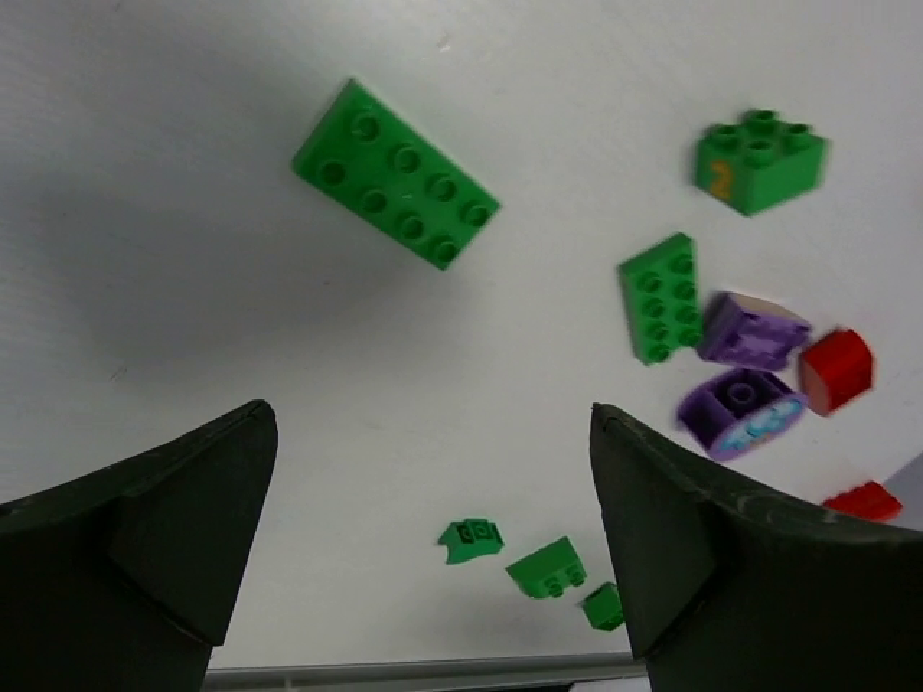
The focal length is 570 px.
If you pan a magnifier downward starting at the photo's top edge, which of the green lego near <361, 157> or the red lego near <838, 366> does it pass over first?
the green lego
If paint floods the photo upward from the bottom, does the red lego near <838, 366> stay clear of it longer than the green lego near <361, 157>?
no
Which answer, right or left, is the mistaken side of the gripper where the red lego near <838, 366> sits in the camera view?
left
Suppose something hits the green lego near <361, 157> on the side next to the red lego near <838, 366>. Does the green lego near <361, 157> move left or right in the image?
left
